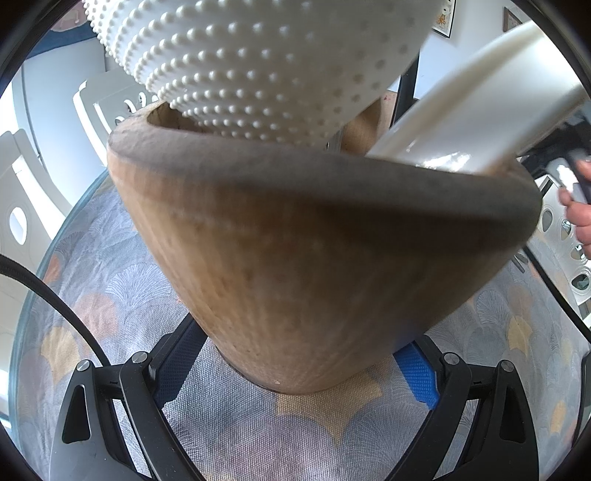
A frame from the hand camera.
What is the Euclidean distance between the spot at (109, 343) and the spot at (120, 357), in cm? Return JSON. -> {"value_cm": 1.4}
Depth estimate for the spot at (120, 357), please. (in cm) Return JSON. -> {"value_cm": 9.8}
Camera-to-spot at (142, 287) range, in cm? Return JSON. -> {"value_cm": 13.3}
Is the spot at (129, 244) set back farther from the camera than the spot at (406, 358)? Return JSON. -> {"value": true}
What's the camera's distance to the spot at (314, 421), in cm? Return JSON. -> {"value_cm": 9.0}
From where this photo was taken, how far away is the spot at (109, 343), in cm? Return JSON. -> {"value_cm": 10.1}
